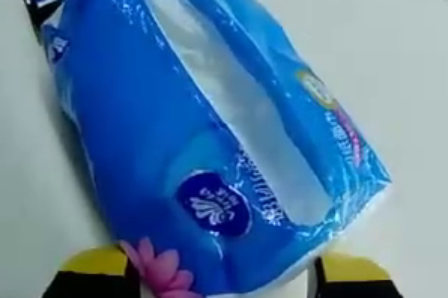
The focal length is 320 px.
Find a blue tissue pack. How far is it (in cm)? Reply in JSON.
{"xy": [232, 166], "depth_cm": 8.5}
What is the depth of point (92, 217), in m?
0.12
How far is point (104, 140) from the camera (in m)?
0.10
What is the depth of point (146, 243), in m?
0.09
